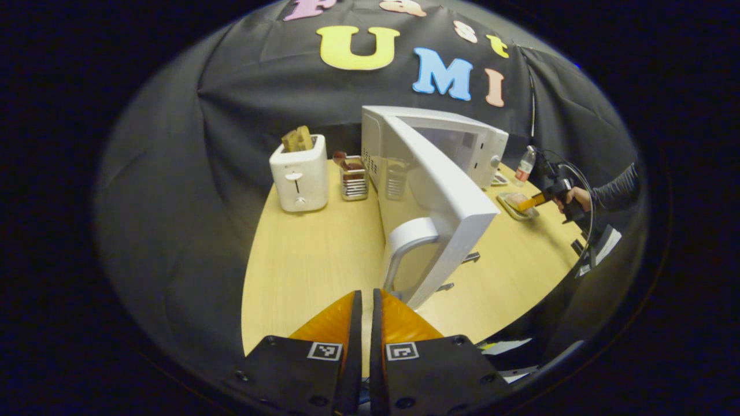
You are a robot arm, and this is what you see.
The camera is separated from point x=343, y=330 by 0.086 m.
The depth at point x=451, y=331 is 0.236 m.
In camera coordinates, point x=239, y=245 has a depth of 0.734 m.
